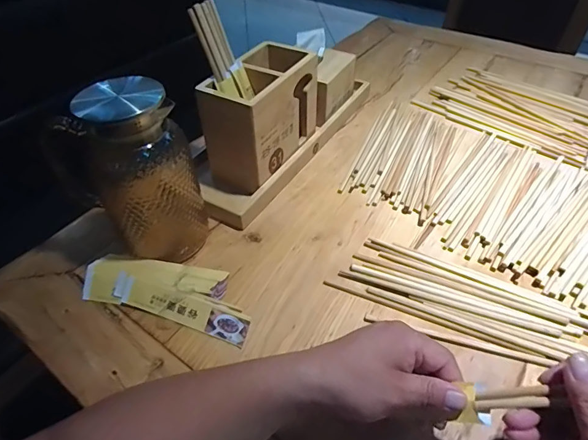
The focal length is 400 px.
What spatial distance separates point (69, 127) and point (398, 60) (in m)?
0.72

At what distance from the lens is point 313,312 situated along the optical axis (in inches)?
17.71

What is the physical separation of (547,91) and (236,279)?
712mm

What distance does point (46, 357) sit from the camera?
16.03 inches

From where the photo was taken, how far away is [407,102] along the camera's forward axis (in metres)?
0.76

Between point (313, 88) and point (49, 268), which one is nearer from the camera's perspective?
point (49, 268)

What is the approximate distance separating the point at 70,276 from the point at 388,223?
414 millimetres

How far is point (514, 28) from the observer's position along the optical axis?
1408 mm

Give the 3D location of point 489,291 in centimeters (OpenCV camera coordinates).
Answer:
(22.3, 8.2, 46.2)

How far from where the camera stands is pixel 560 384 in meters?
0.28

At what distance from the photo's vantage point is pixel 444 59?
889 mm

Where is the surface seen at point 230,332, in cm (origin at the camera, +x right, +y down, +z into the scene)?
(-6.8, 11.9, 42.3)

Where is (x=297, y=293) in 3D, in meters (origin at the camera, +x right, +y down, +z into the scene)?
(0.004, 0.086, 0.468)

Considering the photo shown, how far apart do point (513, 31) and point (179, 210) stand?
1.45 meters

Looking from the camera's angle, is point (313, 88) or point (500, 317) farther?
point (313, 88)

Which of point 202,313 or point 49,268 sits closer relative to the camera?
point 202,313

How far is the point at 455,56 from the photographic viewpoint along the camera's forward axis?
0.90 meters

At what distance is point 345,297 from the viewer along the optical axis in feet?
1.52

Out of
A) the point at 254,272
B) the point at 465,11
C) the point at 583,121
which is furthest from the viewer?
the point at 465,11

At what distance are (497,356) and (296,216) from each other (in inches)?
11.28

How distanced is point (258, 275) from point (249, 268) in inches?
0.62

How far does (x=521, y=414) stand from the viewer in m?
0.29

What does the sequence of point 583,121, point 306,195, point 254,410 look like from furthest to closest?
point 583,121 → point 306,195 → point 254,410
